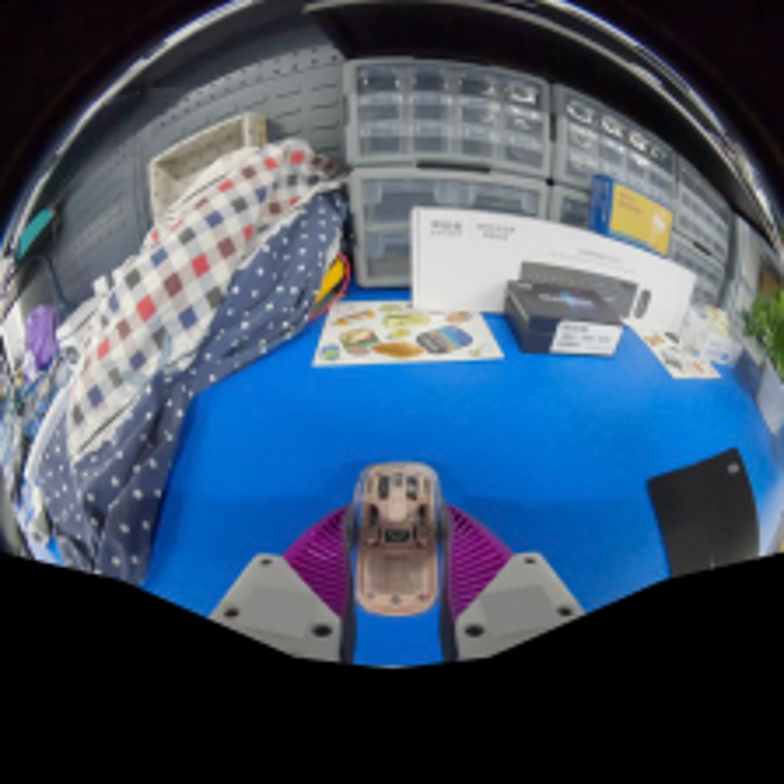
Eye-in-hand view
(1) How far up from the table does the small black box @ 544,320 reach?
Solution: Its top is 5.6 centimeters up.
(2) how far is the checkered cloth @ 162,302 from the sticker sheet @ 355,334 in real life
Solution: The distance is about 23.3 centimeters.
